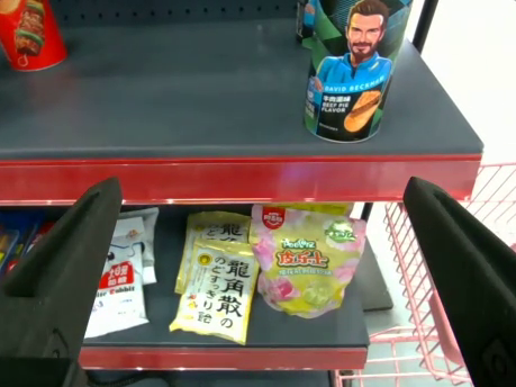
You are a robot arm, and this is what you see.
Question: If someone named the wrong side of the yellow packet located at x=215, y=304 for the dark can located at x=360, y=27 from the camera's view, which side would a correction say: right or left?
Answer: right

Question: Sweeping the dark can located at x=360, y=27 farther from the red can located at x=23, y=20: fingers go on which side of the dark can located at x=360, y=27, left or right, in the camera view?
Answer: left

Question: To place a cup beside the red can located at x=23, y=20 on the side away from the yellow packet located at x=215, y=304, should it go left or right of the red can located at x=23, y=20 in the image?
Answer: left

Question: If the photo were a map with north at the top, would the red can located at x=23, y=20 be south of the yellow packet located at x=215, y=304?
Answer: no

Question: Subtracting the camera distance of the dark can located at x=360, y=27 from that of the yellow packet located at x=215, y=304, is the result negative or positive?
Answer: positive

